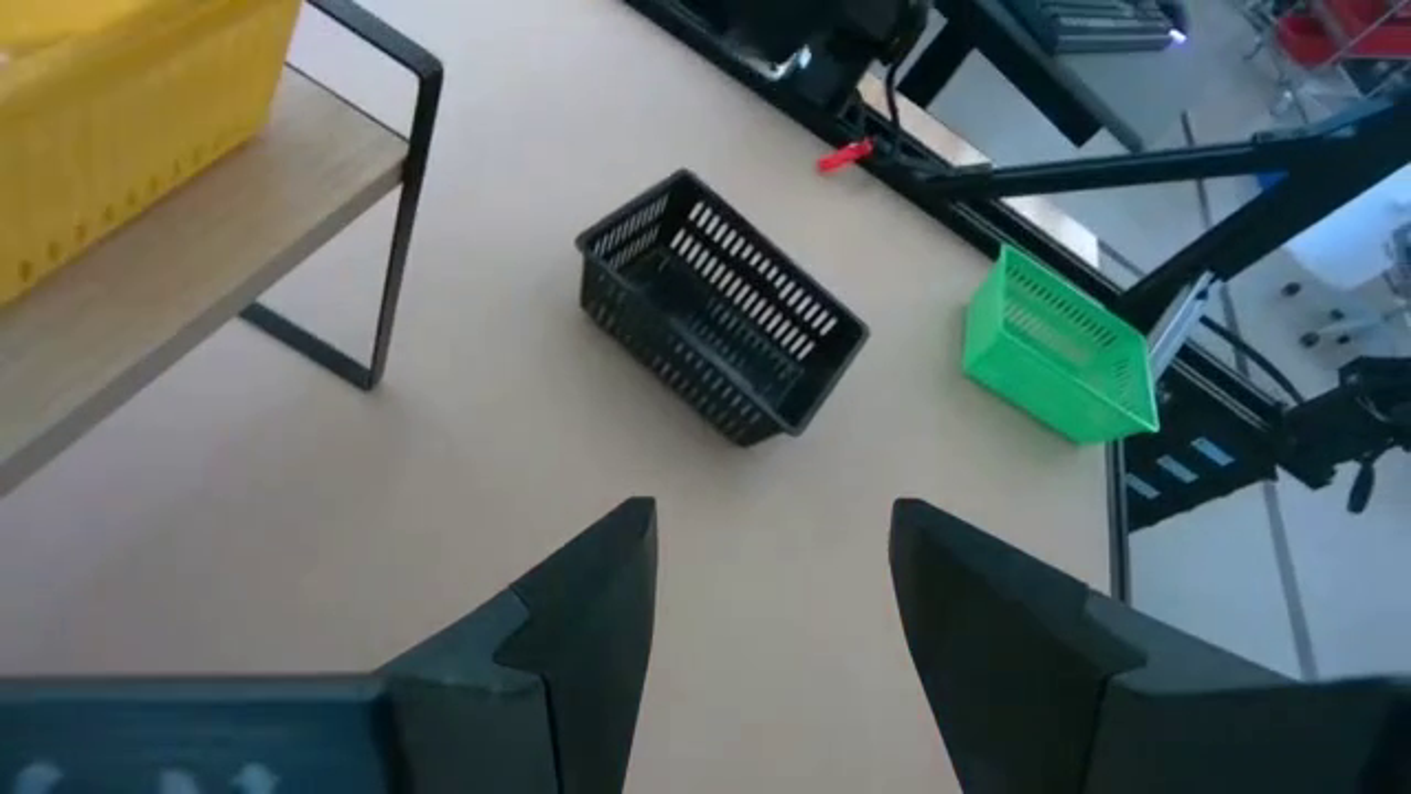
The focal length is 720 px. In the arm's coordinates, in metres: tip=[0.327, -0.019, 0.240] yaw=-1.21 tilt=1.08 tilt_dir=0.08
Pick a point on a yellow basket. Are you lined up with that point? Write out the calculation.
Yellow basket: pixel (135, 98)
Spot straight below the gripper: (450, 790)
Gap right in the image ≈ -0.130 m
Gap up in the image ≈ 0.097 m
Image right, in the arm's axes = (cos(yaw), sin(yaw)) = (cos(-1.21), sin(-1.21)) = (0.353, -0.936)
Image up, in the arm's axes = (-sin(yaw), cos(yaw)) = (0.936, 0.353)
Move = gap right × image right + gap up × image up = -0.130 × (0.353, -0.936) + 0.097 × (0.936, 0.353) = (0.045, 0.156) m
Target = tip + move = (0.327, -0.019) + (0.045, 0.156) = (0.372, 0.137) m
Distance to move = √(0.045² + 0.156²) = 0.162 m
Lined up (within 0.02 m)? 0.162 ≥ 0.02, so no
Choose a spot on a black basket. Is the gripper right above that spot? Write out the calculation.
Black basket: pixel (697, 294)
Spot straight below the gripper: (450, 790)
Gap right in the image ≈ 0.088 m
Gap up in the image ≈ 0.297 m
Image right, in the arm's axes = (cos(yaw), sin(yaw)) = (cos(-1.21), sin(-1.21)) = (0.353, -0.936)
Image up, in the arm's axes = (-sin(yaw), cos(yaw)) = (0.936, 0.353)
Move = gap right × image right + gap up × image up = 0.088 × (0.353, -0.936) + 0.297 × (0.936, 0.353) = (0.309, 0.022) m
Target = tip + move = (0.327, -0.019) + (0.309, 0.022) = (0.636, 0.003) m
Distance to move = √(0.309² + 0.022²) = 0.310 m
Lined up (within 0.02 m)? 0.310 ≥ 0.02, so no
